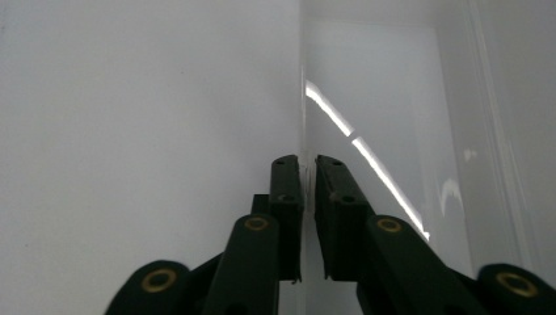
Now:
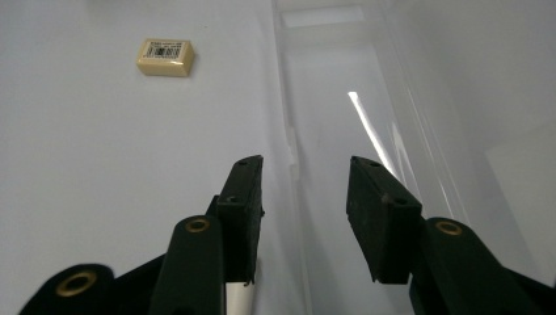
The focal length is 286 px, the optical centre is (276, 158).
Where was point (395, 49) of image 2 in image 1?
out of view
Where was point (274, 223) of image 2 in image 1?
out of view
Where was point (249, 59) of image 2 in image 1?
out of view
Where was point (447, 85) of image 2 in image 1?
out of view
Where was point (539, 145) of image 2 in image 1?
out of view
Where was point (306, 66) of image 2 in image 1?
out of view
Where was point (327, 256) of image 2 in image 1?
[24, 154]
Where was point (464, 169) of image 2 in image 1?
[185, 17]
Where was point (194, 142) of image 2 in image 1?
out of view
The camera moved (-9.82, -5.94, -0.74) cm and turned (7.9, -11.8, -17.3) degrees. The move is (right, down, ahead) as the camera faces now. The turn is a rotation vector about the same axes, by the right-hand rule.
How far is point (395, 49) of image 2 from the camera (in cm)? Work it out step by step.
Match in image 1: out of view, so can't triangulate
Estimated depth ≈ 19.1 cm
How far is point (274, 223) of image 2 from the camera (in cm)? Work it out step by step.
Match in image 1: out of view, so can't triangulate
Estimated depth ≈ 14.8 cm
